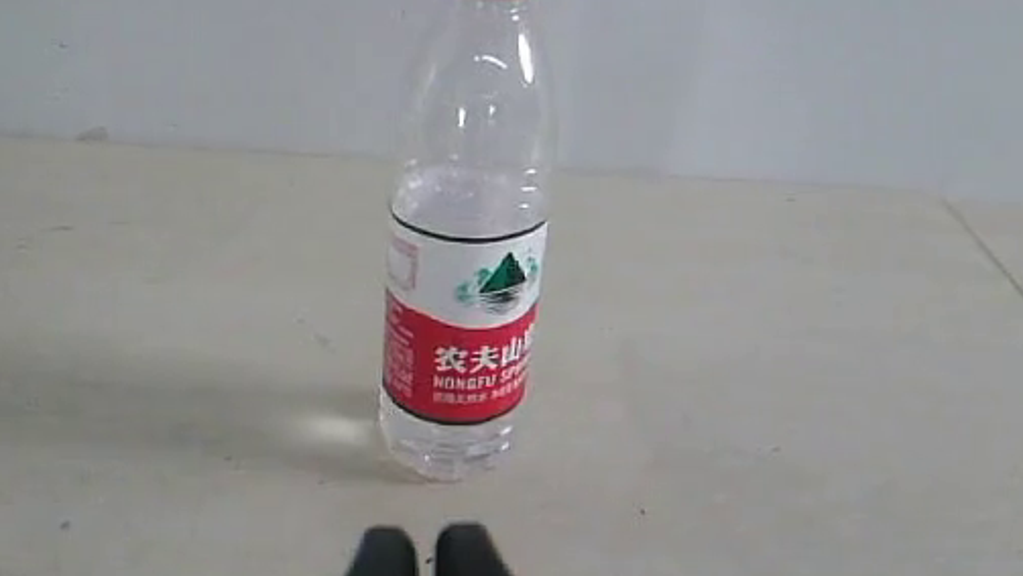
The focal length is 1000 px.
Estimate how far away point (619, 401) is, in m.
0.499
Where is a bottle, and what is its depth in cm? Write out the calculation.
Pixel: (466, 241)
Endpoints: (394, 191), (546, 206)
Size in pixels = √((546 - 394)² + (206 - 191)²) = 153 px
Real size ≈ 5.8 cm
Distance from the camera = focal length · real size / size in pixels = 1000 · 5.8 / 153 = 37.9 cm
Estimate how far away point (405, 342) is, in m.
0.406
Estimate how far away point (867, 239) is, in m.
0.652
